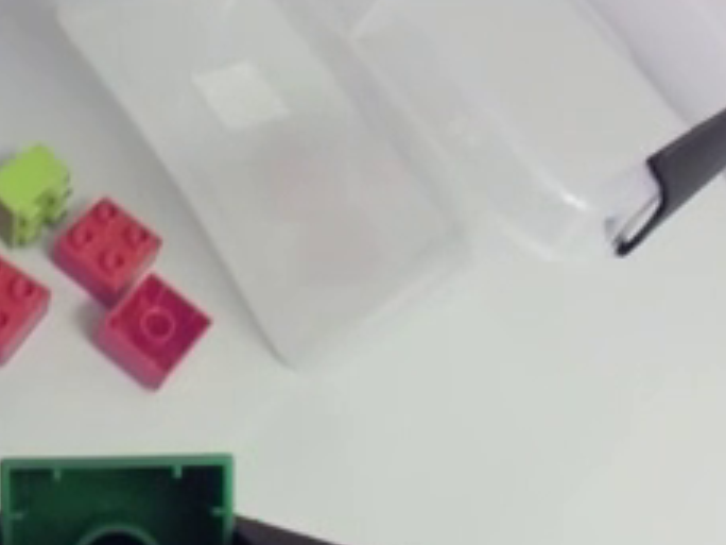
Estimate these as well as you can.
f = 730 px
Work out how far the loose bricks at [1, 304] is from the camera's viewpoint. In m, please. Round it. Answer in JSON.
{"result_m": 0.24}
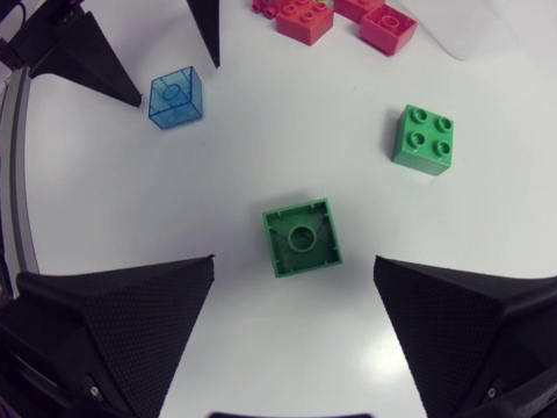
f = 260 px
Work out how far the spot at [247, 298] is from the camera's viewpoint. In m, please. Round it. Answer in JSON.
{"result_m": 0.14}
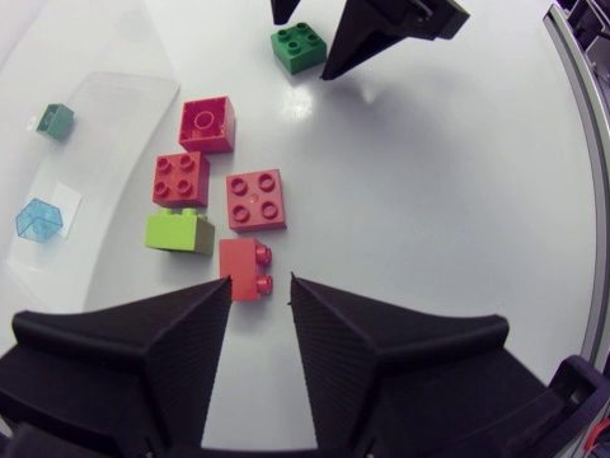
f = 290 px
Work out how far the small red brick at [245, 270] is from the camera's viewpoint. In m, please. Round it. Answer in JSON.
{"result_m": 0.14}
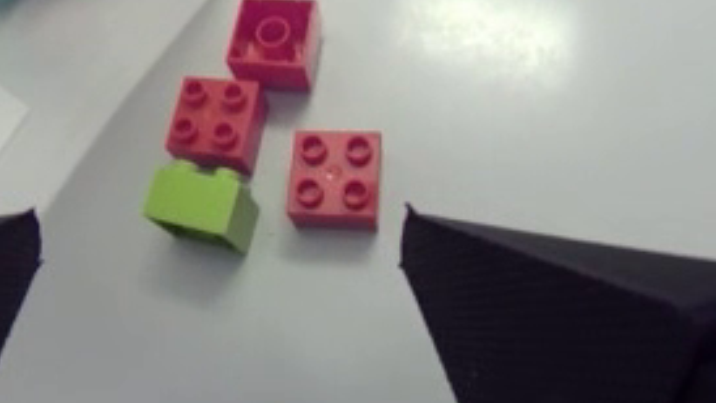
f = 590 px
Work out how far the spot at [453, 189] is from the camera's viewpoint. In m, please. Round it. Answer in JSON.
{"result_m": 0.22}
